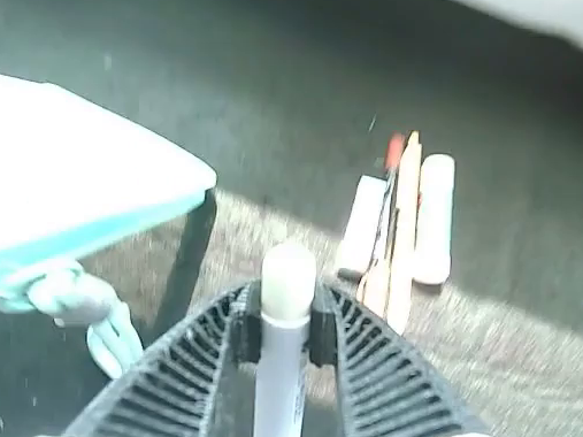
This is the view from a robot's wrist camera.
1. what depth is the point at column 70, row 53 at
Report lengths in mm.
Looks like 338 mm.
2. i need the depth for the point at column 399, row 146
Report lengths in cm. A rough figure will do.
I'd estimate 34 cm.
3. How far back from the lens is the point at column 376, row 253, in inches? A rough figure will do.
About 12 in from the camera.
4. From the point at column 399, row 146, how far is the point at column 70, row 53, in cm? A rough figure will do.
About 22 cm apart.
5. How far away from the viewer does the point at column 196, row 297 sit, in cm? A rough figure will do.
Estimated at 30 cm.
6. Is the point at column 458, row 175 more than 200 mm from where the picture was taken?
yes
